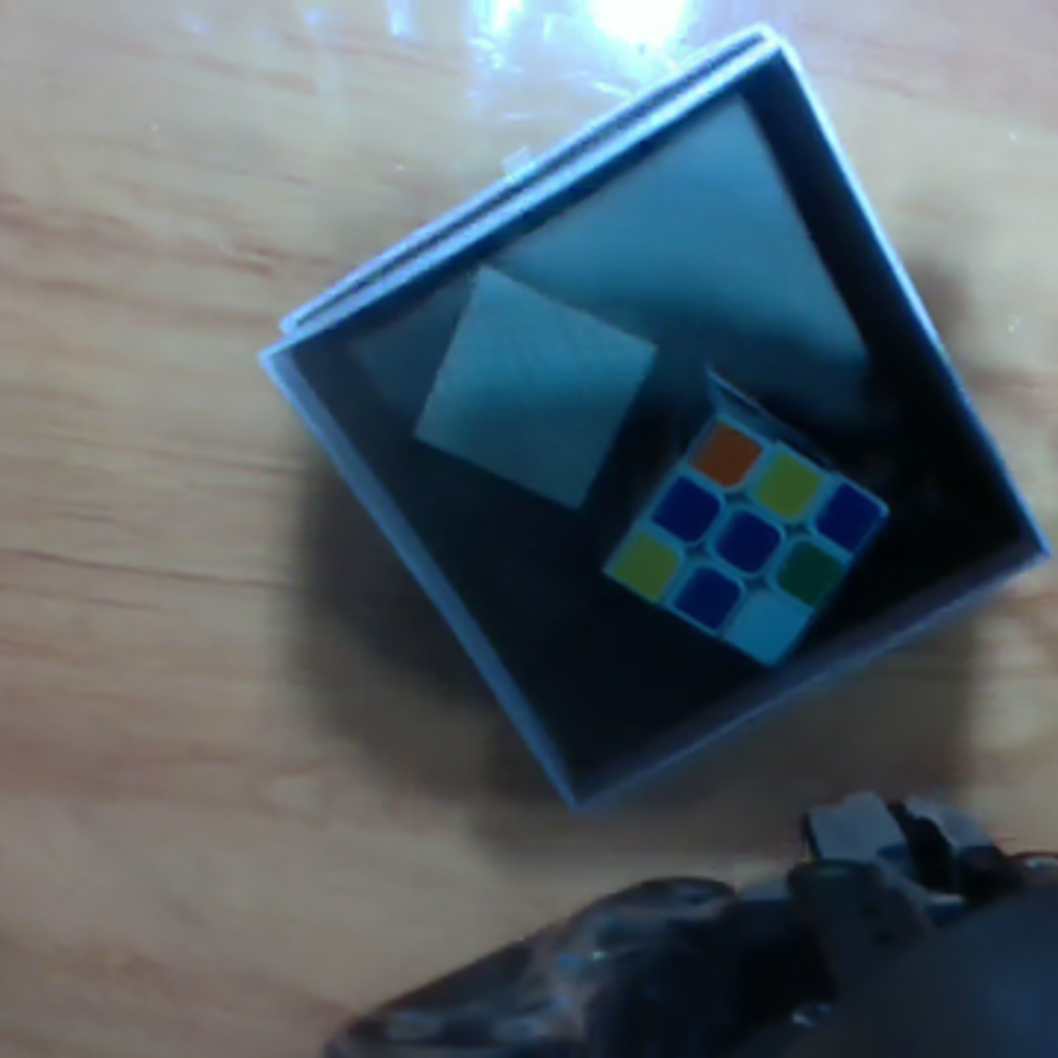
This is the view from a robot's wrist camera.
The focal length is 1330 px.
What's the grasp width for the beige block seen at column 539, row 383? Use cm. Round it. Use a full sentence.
Width-wise, the beige block seen at column 539, row 383 comes in at 5 centimetres.
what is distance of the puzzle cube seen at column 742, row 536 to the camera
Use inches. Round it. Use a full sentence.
The puzzle cube seen at column 742, row 536 appears at a camera distance of 14 inches.
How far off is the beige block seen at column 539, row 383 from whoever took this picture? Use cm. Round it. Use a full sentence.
The beige block seen at column 539, row 383 appears at a camera distance of 34 centimetres.
